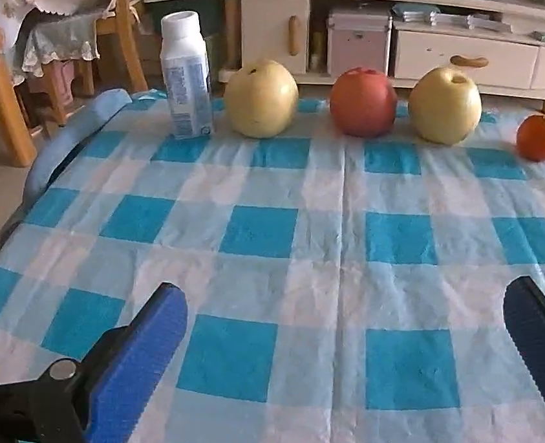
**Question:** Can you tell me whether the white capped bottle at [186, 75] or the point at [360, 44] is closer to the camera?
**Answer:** The nearer to the camera, of the white capped bottle at [186, 75] and the point at [360, 44], is the white capped bottle at [186, 75].

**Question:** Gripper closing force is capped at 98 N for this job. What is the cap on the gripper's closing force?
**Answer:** 98 N

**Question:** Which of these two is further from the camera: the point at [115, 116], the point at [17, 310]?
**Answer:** Between the point at [115, 116] and the point at [17, 310], the greater distance from the camera belongs to the point at [115, 116].

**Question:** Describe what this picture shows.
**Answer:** A gripper's dark fingers reach over a blue and white checked surface with several objects lined up along its far side and pale furniture with drawers behind.

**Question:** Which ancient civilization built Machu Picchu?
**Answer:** The Inca

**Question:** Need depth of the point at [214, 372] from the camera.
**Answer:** The image puts the point at [214, 372] at a depth of 22.8 cm.

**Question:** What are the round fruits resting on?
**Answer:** A checked cloth

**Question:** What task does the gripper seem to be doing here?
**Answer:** Probably reaching for tabletop items

